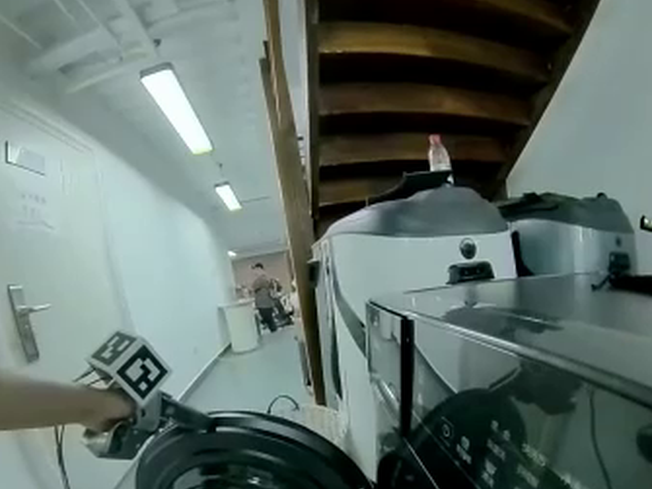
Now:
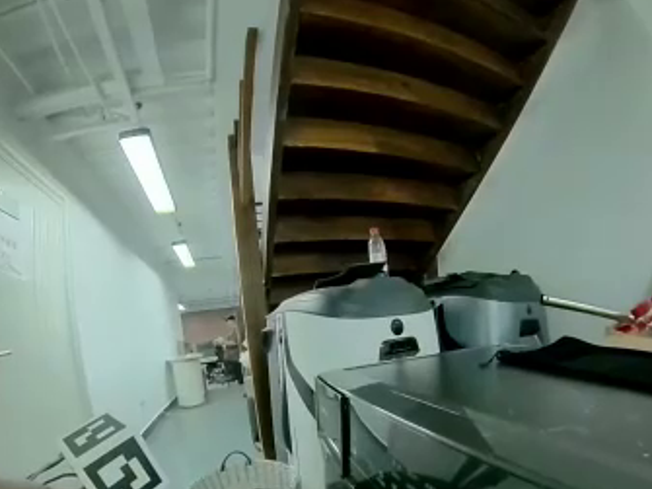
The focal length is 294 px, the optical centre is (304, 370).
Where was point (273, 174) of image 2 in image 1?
[311, 89]
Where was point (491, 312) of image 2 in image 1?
[575, 240]
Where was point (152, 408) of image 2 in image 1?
[206, 354]
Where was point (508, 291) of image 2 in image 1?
[595, 217]
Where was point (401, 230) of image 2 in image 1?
[465, 148]
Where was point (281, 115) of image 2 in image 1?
[312, 20]
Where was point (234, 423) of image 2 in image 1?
[286, 367]
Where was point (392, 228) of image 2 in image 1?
[453, 145]
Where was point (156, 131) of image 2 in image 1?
[180, 66]
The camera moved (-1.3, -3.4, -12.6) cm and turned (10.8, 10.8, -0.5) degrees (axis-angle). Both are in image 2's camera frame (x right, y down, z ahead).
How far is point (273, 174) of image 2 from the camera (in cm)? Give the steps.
Same point in image 1: (311, 89)
Lens distortion: too large to triangulate
Estimated depth ≈ 122.3 cm
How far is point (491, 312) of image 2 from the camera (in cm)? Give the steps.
Same point in image 1: (575, 240)
Lens distortion: too large to triangulate
Estimated depth ≈ 110.3 cm
